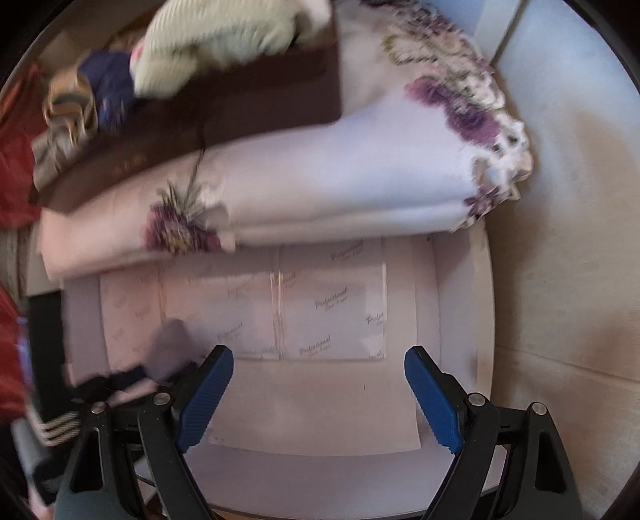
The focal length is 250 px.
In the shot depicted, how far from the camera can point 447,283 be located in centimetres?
22.8

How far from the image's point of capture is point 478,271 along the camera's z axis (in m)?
0.18

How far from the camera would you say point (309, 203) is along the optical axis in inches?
5.75

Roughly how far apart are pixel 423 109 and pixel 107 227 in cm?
27.5

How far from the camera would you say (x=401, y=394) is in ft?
0.79

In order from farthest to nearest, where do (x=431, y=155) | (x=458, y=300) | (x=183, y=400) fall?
(x=458, y=300) → (x=431, y=155) → (x=183, y=400)

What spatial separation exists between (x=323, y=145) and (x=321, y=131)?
0.043 ft

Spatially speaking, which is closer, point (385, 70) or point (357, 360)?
point (385, 70)

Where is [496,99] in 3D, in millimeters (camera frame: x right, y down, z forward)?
(138, -136, 116)

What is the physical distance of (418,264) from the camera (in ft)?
0.84

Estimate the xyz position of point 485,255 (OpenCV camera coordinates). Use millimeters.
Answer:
(142, -17, 176)

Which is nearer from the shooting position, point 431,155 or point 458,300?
point 431,155

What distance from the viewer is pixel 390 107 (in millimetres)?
139

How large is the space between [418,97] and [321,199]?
0.359ft

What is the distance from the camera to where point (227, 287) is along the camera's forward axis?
261mm

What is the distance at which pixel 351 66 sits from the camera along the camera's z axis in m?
0.15

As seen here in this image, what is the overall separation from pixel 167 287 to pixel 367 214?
0.815ft

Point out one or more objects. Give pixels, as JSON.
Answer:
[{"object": "pale green knit", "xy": [208, 40]}, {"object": "brown box", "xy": [224, 116]}, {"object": "beige floor", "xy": [560, 280]}, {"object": "sock", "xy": [172, 336]}]
